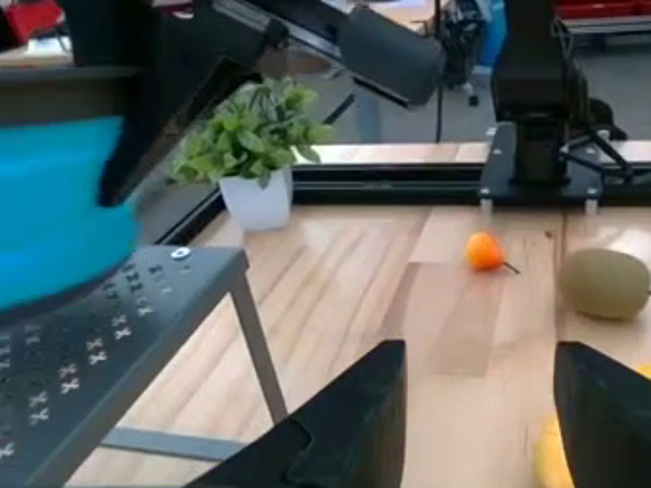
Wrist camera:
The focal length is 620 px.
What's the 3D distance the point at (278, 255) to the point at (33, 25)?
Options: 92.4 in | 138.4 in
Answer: 92.4 in
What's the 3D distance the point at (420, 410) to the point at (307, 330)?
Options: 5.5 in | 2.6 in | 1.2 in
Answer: 5.5 in
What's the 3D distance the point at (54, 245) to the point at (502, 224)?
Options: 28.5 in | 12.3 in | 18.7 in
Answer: 18.7 in
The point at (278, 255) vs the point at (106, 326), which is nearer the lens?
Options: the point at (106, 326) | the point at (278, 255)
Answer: the point at (106, 326)
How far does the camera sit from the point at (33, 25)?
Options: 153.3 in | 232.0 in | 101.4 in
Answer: 101.4 in
